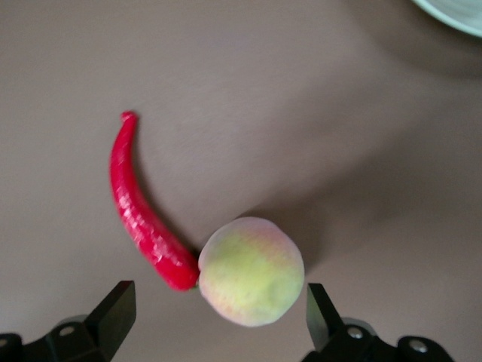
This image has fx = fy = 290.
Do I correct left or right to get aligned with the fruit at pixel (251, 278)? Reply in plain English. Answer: Horizontally, the fruit at pixel (251, 278) is offset from the gripper to the right.
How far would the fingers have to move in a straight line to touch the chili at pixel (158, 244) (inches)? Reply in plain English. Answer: The chili lies roughly 3.9 inches from the fingertips.
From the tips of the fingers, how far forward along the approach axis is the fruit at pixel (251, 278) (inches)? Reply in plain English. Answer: Along where the gripper points, the separation between its tips and the fruit at pixel (251, 278) is 0.8 inches.
